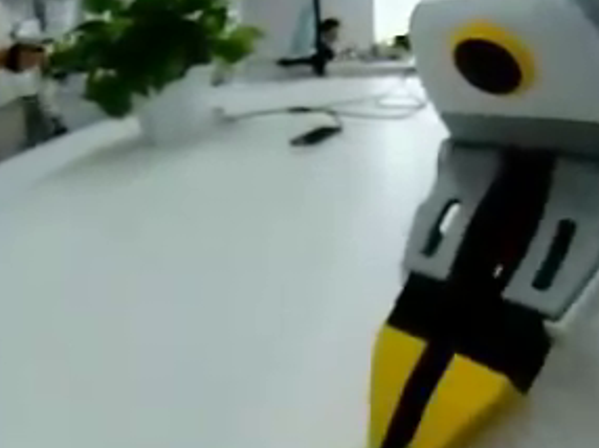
Relative to the camera, pixel (287, 350) sits at a depth of twenty-one centimetres.
Between pixel (231, 51) and pixel (120, 216), the greater distance from the camera belongs to pixel (231, 51).
Measured point to point, pixel (166, 304) and pixel (120, 216) are twenty centimetres apart.
In the comparison between pixel (277, 392) and pixel (166, 304), the closer to the camera is pixel (277, 392).
